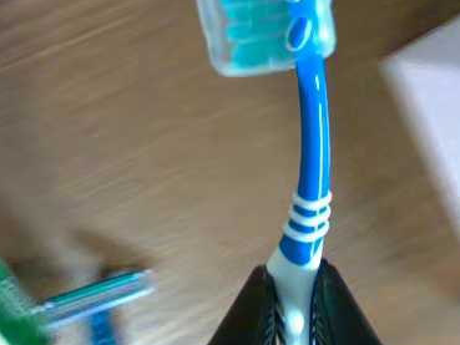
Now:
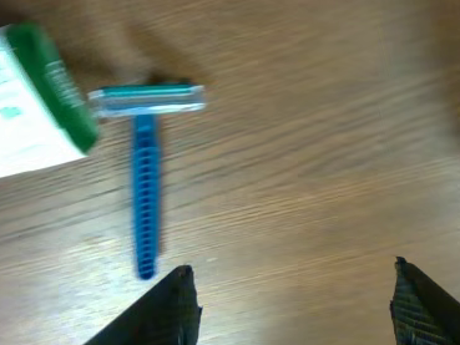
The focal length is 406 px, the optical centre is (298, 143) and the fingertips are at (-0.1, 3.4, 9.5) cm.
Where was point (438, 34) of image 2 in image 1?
[356, 178]
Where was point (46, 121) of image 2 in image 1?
out of view
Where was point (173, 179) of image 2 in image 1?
out of view
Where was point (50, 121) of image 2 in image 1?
[2, 343]
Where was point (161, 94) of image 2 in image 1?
[112, 288]
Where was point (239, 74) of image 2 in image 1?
[183, 251]
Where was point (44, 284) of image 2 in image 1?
out of view
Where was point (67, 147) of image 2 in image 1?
out of view
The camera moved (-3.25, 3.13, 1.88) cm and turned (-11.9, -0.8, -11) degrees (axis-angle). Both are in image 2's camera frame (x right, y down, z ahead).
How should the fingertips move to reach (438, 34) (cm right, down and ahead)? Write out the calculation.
Same point in image 1: (356, 178)
Lens distortion: small
With the camera's turn undone = (356, 178) rotated by (11.9, 0.8, 11) degrees = (362, 105)
Disparity in x = 362 - 438 = -76 px
Pixels from centre = 362 - 298 = 64 px
Depth = (focal length · move right - pixels from centre · move ahead) / disparity = (406 · (-3.25) - 64 · 1.88) / (-76) = (-1319.5 - 120.32) / (-76) = -1439.82 / (-76) = 18.9 cm
Right of the camera = (x - centre x) · depth / focal length = (438 - 298) · 18.9 / 406 = 6.5 cm
Down from the camera = (y - centre y) · depth / focal length = (34 - 143) · 18.9 / 406 = -5.1 cm
Offset = (right, down, depth) - fingertips = (6.5, -5.1, 18.9) - (-0.1, 3.4, 9.5) = (6.6, -8.5, 9.4) cm
Is that point where the fingertips would close? no
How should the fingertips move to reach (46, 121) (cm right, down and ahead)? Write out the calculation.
Same point in image 1: out of view, so can't triangulate
Estimated depth ≈ 15.6 cm
Right of the camera = (x - centre x) · depth / focal length = (46 - 298) · 15.6 / 406 = -9.7 cm
Down from the camera = (y - centre y) · depth / focal length = (121 - 143) · 15.6 / 406 = -0.8 cm
Offset = (right, down, depth) - fingertips = (-9.7, -0.8, 15.6) - (-0.1, 3.4, 9.5) = (-9.6, -4.2, 6.1) cm
Is that point where the fingertips would close? no
